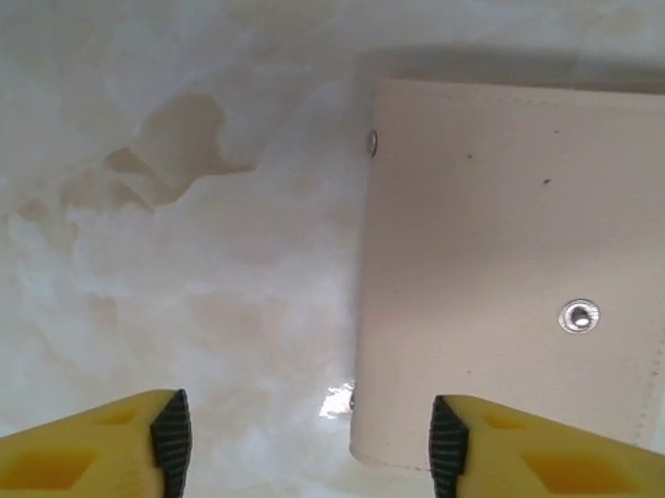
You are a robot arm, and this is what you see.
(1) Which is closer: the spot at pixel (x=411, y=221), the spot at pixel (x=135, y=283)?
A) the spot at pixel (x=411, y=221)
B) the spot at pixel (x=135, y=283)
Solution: A
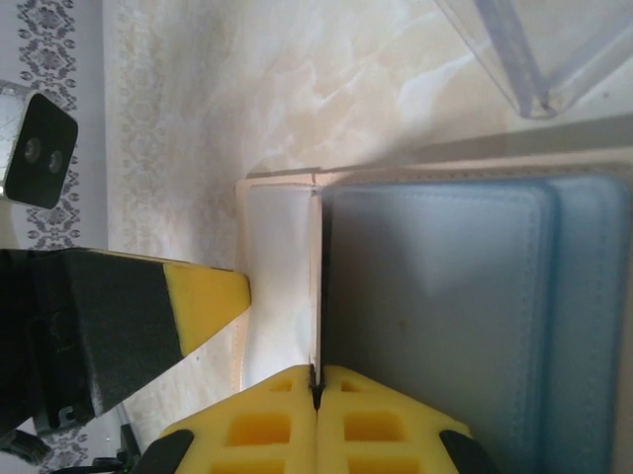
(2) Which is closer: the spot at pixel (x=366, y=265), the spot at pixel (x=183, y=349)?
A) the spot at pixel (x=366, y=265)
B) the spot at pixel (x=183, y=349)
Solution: A
